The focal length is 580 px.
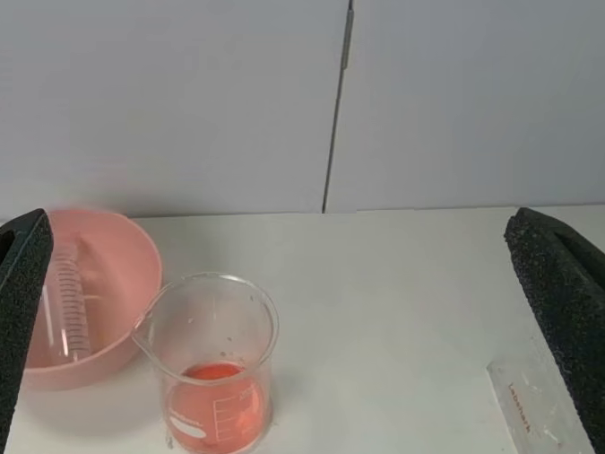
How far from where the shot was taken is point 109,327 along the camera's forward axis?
0.438 metres

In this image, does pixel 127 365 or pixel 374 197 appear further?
pixel 374 197

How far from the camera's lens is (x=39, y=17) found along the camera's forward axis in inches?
15.45

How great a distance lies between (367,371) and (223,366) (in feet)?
0.360

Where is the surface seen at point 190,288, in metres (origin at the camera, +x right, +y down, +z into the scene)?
(-0.072, 0.039, 0.364)

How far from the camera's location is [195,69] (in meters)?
0.439

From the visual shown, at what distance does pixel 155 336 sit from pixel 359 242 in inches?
9.32

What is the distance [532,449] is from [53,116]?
42.7 centimetres

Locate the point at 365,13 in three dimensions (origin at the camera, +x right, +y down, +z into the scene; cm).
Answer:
(4.4, -15.3, 42.8)

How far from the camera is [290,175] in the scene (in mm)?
526

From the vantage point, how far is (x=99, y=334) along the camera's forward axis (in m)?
0.433

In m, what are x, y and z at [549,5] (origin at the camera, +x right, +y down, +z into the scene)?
(0.177, -0.159, 0.444)

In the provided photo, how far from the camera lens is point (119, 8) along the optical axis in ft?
1.304

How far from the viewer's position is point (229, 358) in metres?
0.426

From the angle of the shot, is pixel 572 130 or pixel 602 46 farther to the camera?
pixel 572 130

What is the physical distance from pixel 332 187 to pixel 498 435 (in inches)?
9.74

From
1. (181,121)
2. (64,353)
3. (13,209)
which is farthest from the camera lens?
(13,209)

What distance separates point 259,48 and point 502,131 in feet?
0.742

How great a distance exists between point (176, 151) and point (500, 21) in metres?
0.271

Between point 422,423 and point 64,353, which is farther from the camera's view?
point 422,423

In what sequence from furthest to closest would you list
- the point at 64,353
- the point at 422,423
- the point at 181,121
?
the point at 181,121
the point at 422,423
the point at 64,353

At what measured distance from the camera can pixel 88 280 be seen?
448 mm

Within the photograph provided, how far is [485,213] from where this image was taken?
575 mm
